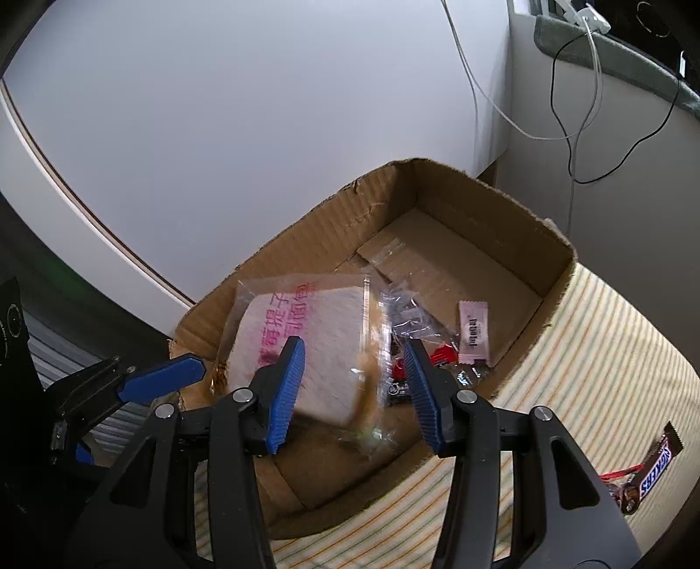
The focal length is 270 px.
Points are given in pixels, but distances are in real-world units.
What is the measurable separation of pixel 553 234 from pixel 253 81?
0.235m

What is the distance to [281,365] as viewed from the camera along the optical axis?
0.311ft

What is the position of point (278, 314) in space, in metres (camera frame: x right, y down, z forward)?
(-0.045, 0.024, 0.164)

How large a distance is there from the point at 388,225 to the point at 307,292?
121 mm

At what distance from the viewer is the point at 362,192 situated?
218 millimetres

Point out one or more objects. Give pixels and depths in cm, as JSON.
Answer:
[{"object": "pink sachet", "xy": [473, 333], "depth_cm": 17.2}]

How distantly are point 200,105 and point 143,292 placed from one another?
15.2 cm

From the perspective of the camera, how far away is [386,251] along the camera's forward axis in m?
0.234

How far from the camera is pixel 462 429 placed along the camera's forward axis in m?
0.064

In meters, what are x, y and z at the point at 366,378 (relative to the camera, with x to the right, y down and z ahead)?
(0.008, 0.049, 0.123)

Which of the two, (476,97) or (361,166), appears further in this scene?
(476,97)

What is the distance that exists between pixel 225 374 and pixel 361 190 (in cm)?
17.5

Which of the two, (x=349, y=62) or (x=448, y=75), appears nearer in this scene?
(x=349, y=62)

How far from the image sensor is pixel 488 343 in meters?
0.165

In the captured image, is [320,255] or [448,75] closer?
[320,255]

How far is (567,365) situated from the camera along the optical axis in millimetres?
144

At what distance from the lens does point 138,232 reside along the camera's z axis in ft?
0.511

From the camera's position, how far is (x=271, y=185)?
217 millimetres
